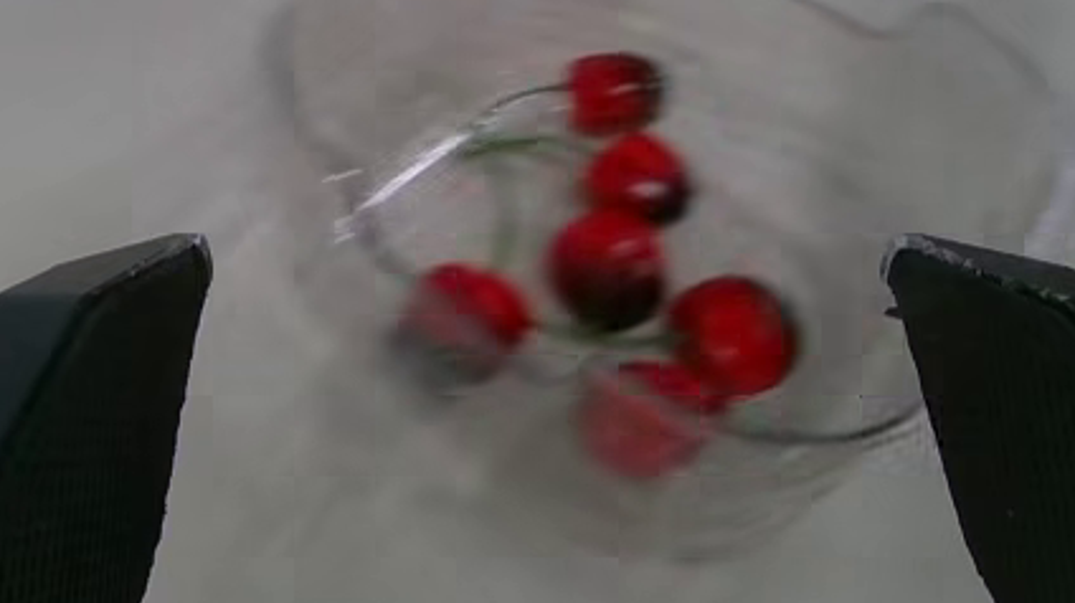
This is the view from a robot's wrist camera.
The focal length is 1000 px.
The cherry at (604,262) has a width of 3 centimeters.
